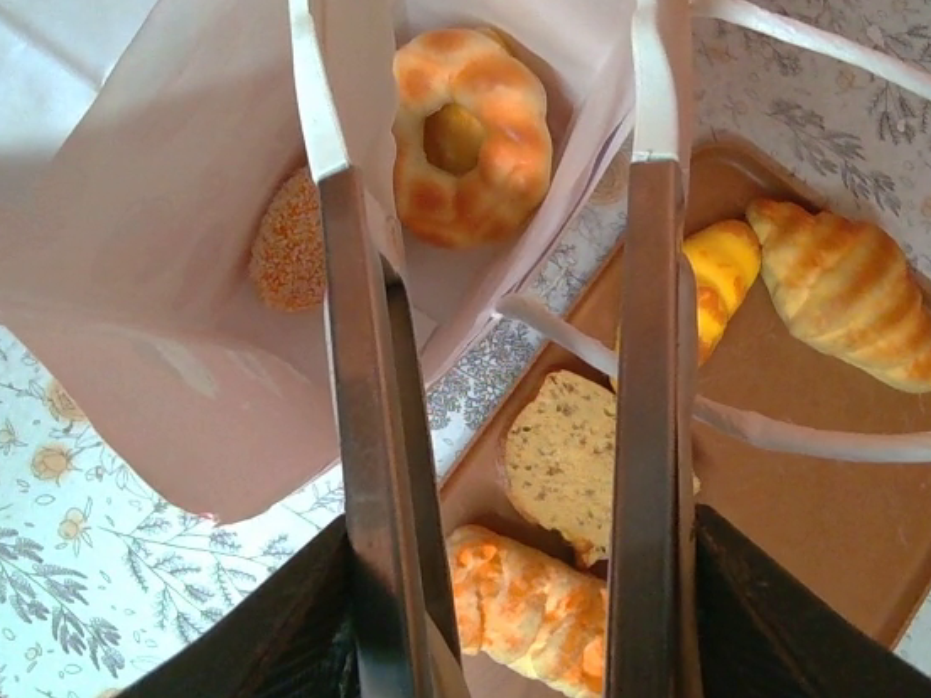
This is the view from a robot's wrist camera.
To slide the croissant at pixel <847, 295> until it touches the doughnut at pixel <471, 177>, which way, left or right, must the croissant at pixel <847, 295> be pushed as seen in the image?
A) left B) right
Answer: A
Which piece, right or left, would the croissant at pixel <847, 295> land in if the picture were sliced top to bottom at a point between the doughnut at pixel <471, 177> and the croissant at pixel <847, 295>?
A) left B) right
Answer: B
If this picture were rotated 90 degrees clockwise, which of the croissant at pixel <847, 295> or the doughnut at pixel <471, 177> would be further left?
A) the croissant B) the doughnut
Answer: A
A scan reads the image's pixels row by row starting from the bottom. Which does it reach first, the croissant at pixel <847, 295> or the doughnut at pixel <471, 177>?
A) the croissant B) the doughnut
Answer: A
